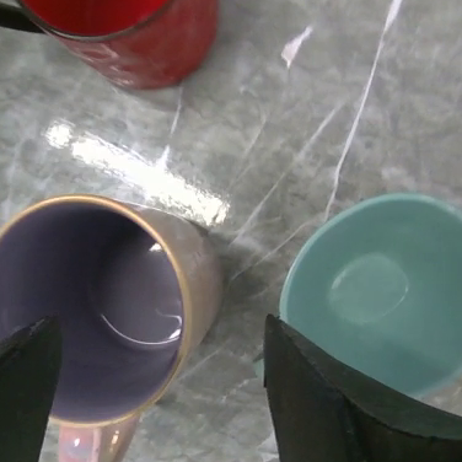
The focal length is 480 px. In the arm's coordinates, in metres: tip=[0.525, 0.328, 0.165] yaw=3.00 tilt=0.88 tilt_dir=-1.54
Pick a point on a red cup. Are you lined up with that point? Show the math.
Red cup: pixel (144, 31)
Where the gripper would land if it went straight down: (194, 309)
Error right in the picture ≈ -0.019 m
Error up in the picture ≈ 0.117 m
Picture right, in the arm's axes = (cos(yaw), sin(yaw)) = (cos(3.00), sin(3.00)) = (-0.990, 0.141)
Picture up, in the arm's axes = (-sin(yaw), cos(yaw)) = (-0.141, -0.990)
Move = error right × picture right + error up × picture up = -0.019 × (-0.990, 0.141) + 0.117 × (-0.141, -0.990) = (0.002, -0.119) m
Goal = tip + move = (0.525, 0.328) + (0.002, -0.119) = (0.527, 0.209) m
Length of the move = √(0.002² + (-0.119)²) = 0.119 m
Lined up (within 0.02 m)? 0.119 ≥ 0.02, so no
